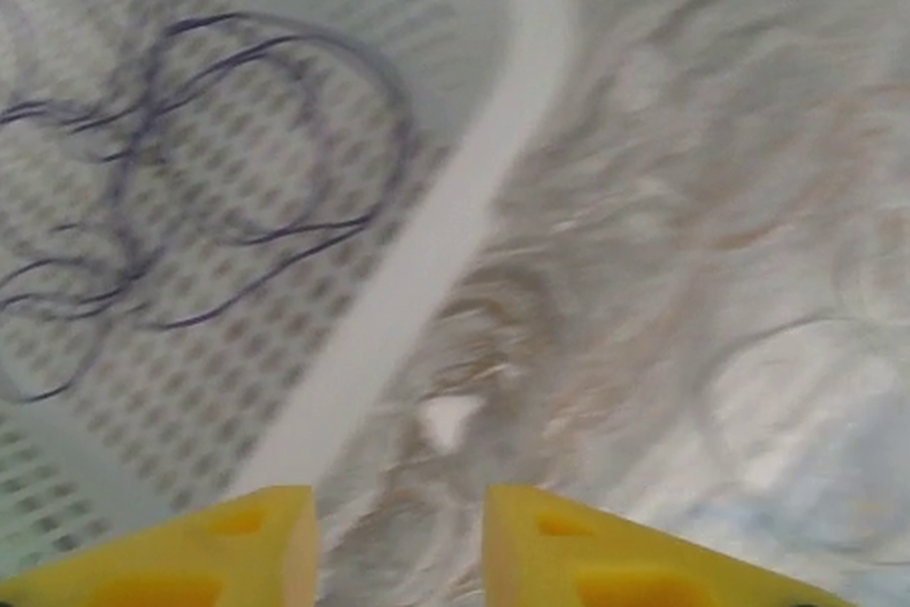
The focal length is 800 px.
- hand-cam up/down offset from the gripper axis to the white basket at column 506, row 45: Up: 32mm.
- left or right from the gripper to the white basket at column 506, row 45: Right.
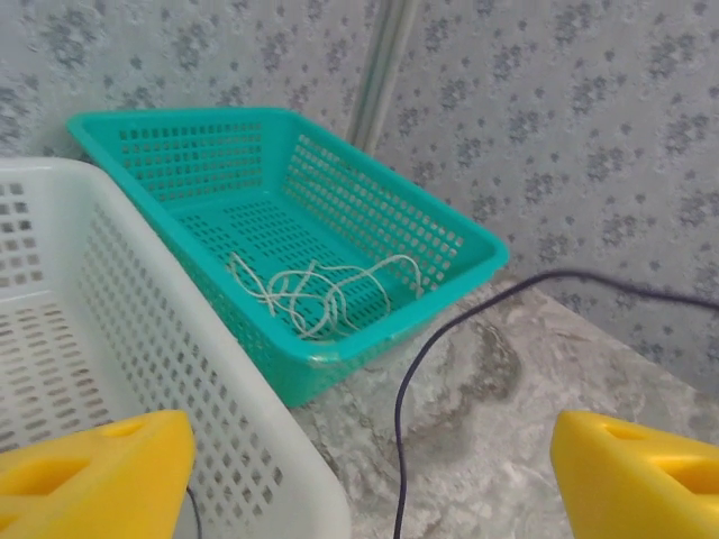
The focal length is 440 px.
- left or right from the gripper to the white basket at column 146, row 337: Left.
